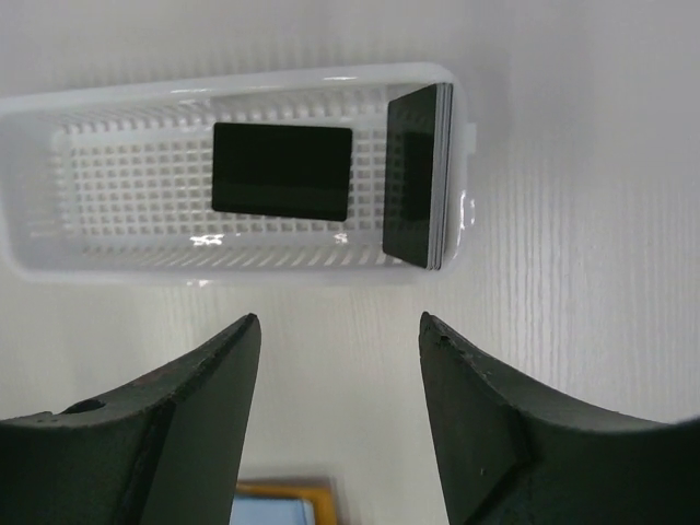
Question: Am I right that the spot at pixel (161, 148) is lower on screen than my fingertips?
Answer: nope

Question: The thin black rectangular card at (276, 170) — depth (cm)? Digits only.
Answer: 25.6

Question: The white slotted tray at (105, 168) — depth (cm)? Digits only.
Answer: 27.6

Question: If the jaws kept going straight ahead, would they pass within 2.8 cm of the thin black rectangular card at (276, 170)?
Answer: nope

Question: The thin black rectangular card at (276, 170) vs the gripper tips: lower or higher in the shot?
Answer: higher

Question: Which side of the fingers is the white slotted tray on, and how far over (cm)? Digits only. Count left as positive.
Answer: 15.4

